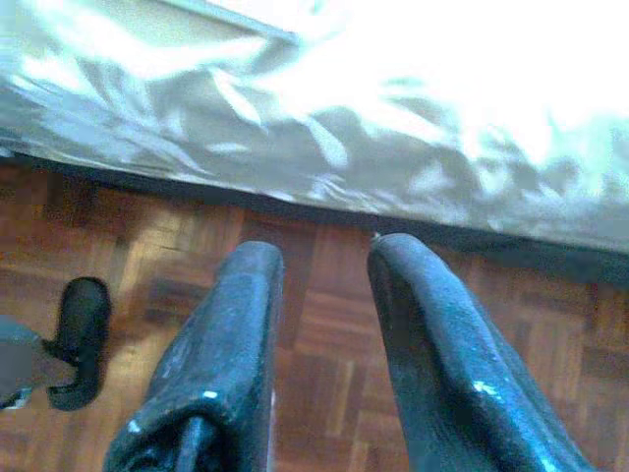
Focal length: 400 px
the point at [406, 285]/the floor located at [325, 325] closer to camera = point at [406, 285]
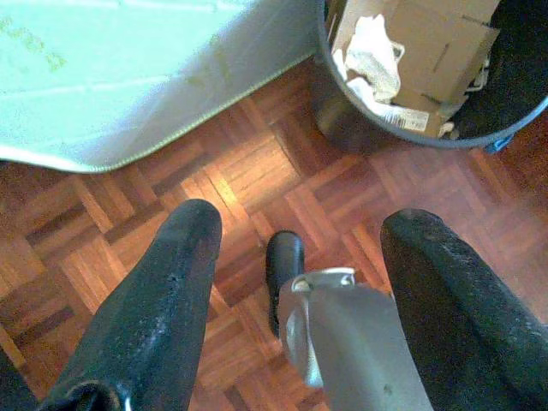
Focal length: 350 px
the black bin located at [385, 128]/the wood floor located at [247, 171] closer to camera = black bin
